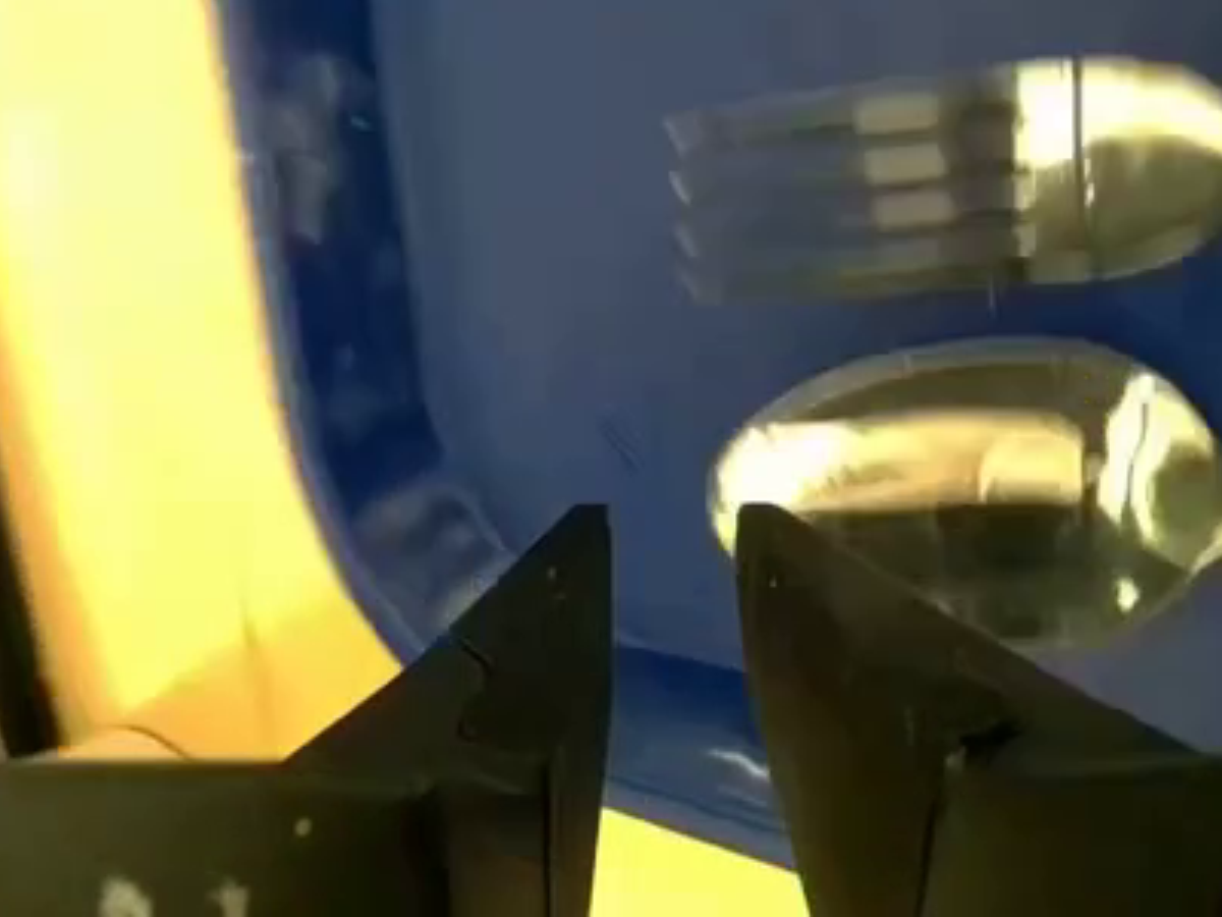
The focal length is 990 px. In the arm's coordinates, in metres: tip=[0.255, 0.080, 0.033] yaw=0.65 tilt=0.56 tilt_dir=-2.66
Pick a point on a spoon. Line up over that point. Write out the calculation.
Spoon: pixel (997, 478)
Where the gripper would land: (777, 483)
Offset right in the image ≈ 0.026 m
Offset up in the image ≈ 0.004 m
Image right, in the arm's axes = (cos(yaw), sin(yaw)) = (cos(0.65), sin(0.65)) = (0.796, 0.605)
Image up, in the arm's axes = (-sin(yaw), cos(yaw)) = (-0.605, 0.796)
Move = offset right × image right + offset up × image up = 0.026 × (0.796, 0.605) + 0.004 × (-0.605, 0.796) = (0.018, 0.019) m
New position = tip + move = (0.255, 0.080) + (0.018, 0.019) = (0.273, 0.099) m
Length of the move = √(0.018² + 0.019²) = 0.026 m
Lined up before moving (within 0.02 m)? 0.026 ≥ 0.02, so no
